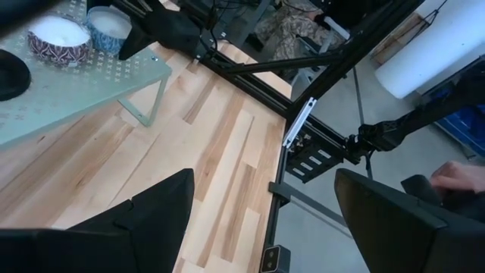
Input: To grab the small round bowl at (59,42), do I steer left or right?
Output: Left
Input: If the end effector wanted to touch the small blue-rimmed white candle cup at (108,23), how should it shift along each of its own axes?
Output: Left by 189mm, up by 90mm, forward by 255mm
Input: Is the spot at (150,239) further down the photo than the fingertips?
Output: Yes
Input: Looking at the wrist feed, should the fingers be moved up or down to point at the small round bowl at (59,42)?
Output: Up
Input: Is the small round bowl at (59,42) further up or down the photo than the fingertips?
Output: Up
